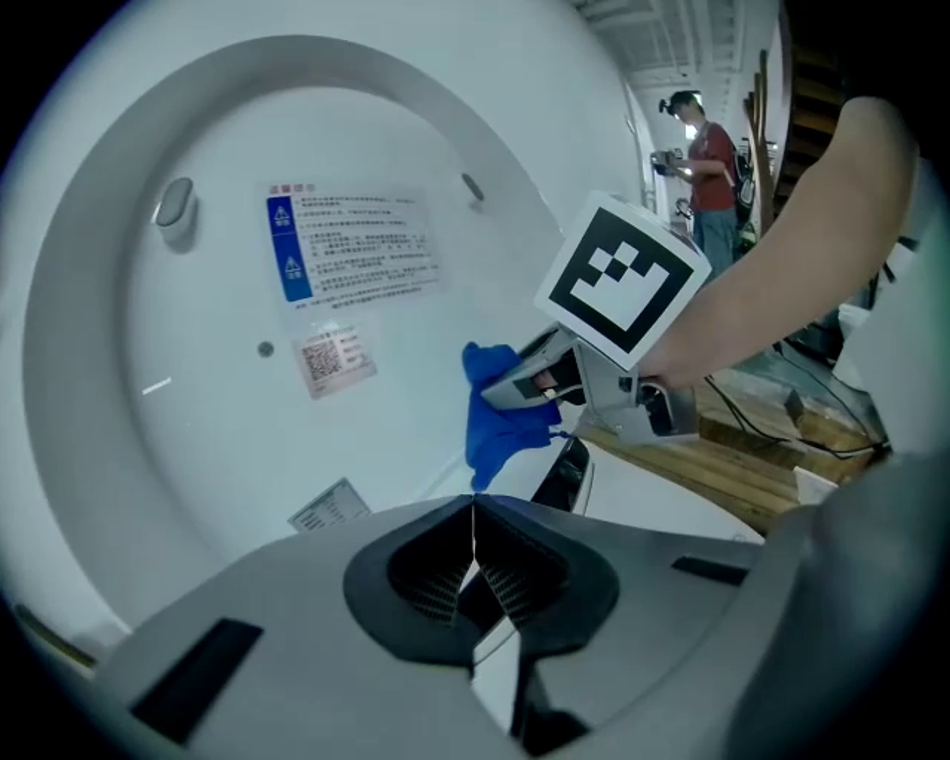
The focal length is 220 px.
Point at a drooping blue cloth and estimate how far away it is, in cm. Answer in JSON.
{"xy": [496, 437], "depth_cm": 21.8}
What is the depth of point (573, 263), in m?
0.094
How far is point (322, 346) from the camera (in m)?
0.133
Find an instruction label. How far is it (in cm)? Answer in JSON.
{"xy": [345, 250], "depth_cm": 13.9}
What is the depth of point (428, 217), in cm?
18.7
